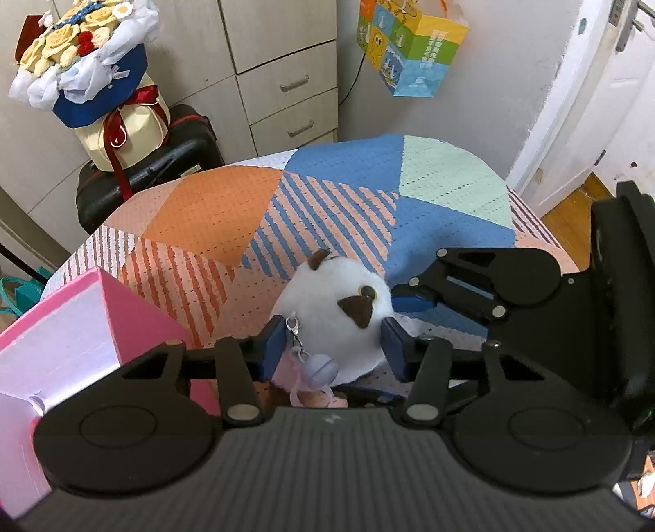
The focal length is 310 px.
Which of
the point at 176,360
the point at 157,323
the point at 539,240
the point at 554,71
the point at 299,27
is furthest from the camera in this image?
the point at 299,27

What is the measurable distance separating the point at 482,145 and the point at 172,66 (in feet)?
2.444

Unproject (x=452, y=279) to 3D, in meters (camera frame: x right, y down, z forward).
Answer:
(0.078, 0.018, 0.183)

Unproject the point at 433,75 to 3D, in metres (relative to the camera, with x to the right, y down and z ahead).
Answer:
(0.205, -0.351, 0.511)

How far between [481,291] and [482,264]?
17 mm

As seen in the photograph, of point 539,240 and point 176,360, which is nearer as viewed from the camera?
point 176,360

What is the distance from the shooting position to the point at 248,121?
84.4 cm

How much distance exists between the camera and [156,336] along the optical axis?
151 millimetres

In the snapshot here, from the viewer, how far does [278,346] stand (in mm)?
126

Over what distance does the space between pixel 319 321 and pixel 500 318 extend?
94mm

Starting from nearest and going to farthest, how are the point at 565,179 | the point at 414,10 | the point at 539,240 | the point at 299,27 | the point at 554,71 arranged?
the point at 539,240, the point at 554,71, the point at 414,10, the point at 299,27, the point at 565,179

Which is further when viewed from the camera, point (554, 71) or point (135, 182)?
point (135, 182)

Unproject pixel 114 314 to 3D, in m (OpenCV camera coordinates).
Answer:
(-0.101, 0.029, 0.114)

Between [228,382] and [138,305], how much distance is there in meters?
0.113

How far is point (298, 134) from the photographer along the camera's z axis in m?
1.019

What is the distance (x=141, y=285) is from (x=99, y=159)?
40.1cm

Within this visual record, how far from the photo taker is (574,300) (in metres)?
0.118

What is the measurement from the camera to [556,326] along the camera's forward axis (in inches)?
4.58

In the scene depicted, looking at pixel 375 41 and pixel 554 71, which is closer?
pixel 554 71

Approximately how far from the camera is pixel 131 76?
355 mm

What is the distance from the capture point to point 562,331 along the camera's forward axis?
11.2 cm

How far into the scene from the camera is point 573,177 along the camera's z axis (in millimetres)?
856

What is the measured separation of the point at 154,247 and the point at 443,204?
28.2cm
